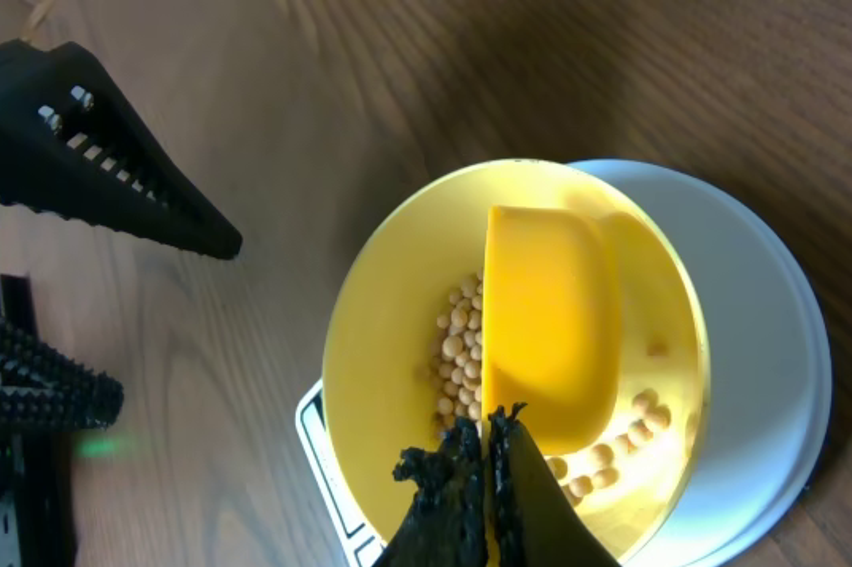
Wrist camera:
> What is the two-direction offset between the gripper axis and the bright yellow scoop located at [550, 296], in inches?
Move 0.7 in right and 0.8 in up.
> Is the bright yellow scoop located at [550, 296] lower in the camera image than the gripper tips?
No.
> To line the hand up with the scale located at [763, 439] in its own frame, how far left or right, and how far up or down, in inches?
Move the gripper 3.2 in right and 1.1 in down.
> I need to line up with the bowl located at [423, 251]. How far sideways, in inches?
About 0.7 in left.
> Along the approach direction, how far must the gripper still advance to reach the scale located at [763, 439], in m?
Looks like 0.042 m.
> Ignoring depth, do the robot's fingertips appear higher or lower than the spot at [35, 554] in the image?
In the image, the robot's fingertips appear higher than the spot at [35, 554].
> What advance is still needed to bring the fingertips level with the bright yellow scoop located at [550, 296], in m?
0.033 m from the fingertips.
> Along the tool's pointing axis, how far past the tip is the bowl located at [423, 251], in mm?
Estimated 95 mm.
